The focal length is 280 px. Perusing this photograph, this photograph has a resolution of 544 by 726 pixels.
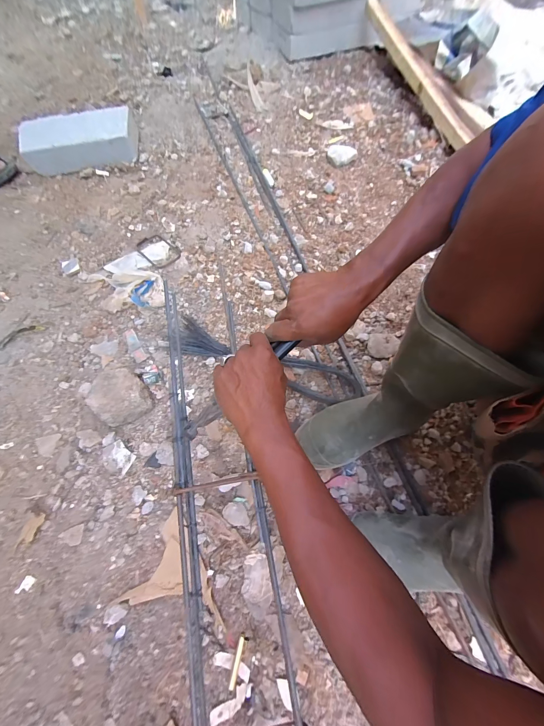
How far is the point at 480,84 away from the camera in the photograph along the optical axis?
787 mm

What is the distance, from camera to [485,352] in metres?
0.250

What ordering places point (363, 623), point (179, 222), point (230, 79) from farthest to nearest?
point (230, 79), point (179, 222), point (363, 623)

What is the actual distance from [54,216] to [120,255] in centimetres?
23.8

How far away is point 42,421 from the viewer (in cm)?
54.2

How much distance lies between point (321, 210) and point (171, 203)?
0.422 m

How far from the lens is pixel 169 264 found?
696 mm

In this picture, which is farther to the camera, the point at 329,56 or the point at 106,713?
the point at 329,56

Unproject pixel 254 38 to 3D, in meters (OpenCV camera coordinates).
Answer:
(-0.076, -1.382, 1.191)

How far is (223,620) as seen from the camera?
0.423m

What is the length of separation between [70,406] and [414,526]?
2.128 ft

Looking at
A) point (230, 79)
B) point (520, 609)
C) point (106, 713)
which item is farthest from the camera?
point (230, 79)

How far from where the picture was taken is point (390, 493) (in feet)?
1.660

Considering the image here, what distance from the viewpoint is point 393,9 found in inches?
42.40

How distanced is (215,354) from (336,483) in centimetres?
34.9

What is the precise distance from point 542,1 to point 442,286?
6.310 ft

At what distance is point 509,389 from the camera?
0.267 metres

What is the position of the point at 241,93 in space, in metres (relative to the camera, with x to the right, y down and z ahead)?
(-0.112, -0.979, 1.017)

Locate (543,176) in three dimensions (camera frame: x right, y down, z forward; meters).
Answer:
(0.144, -0.099, 0.148)

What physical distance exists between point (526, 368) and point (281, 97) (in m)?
1.251

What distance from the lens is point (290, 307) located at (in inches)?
13.35

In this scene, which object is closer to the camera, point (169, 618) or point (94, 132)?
point (169, 618)

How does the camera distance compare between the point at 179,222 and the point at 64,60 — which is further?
the point at 64,60
